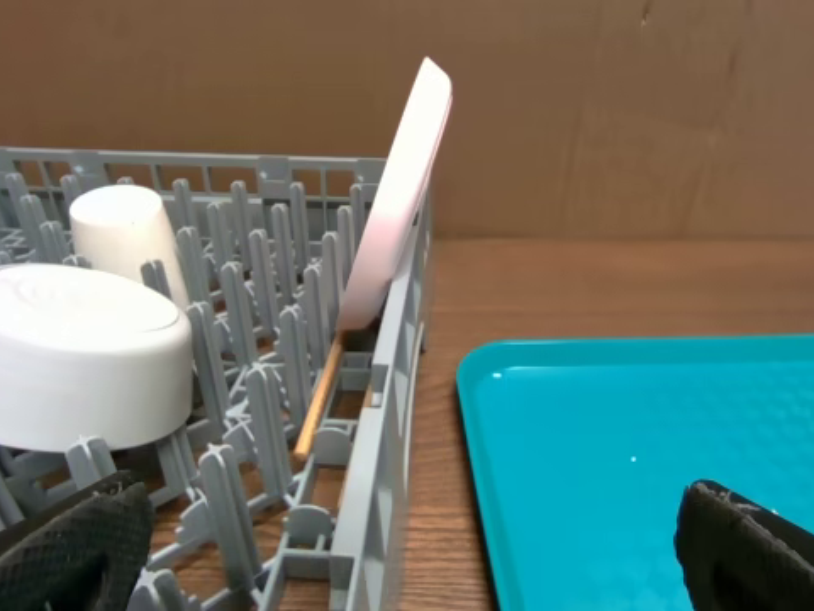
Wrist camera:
Depth reading at the grey dish rack near (289, 262) (centimeters)? 48.3 centimeters
Find the depth of the teal tray near (809, 418). Use centimeters. 36.3 centimeters
How much does the wrist need to advance for the fingertips to be even with the white cup near (122, 235) (centimeters)? 26.6 centimeters
Quick one: is the teal tray near (809, 418) leftward of the tool tip? Return a boolean. false
